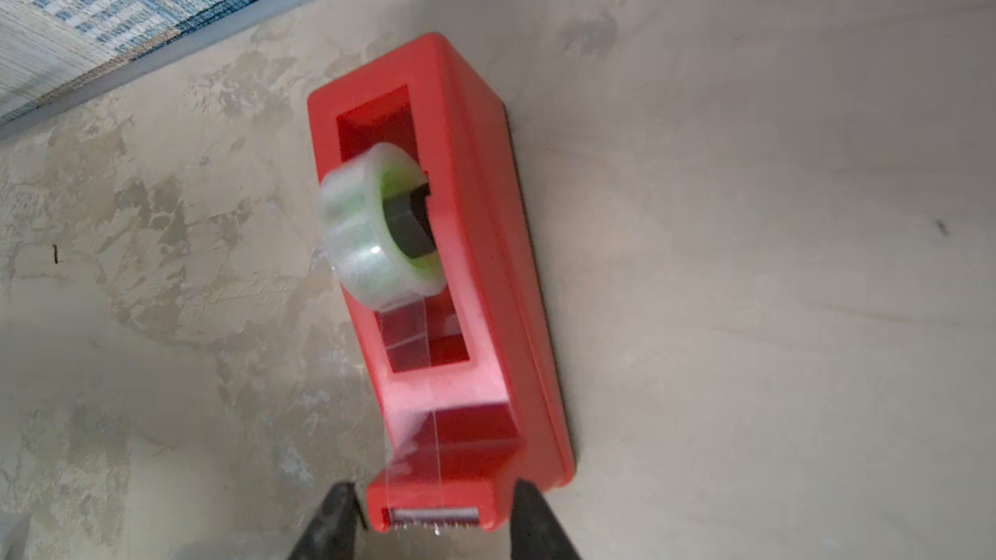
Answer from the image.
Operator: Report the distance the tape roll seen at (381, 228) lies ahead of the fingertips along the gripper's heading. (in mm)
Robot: 68 millimeters.
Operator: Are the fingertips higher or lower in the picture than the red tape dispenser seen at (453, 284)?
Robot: Lower.
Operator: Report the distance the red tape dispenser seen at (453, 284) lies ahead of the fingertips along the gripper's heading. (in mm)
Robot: 67 millimeters.
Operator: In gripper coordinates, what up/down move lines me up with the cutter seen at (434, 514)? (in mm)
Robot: 40 millimeters down.
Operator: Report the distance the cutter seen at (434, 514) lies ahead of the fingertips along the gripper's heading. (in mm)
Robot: 29 millimeters.
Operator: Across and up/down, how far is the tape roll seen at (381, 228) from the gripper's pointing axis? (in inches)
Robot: 0.7 inches left, then 1.2 inches up.
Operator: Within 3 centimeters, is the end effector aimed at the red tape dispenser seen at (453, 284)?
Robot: Yes.
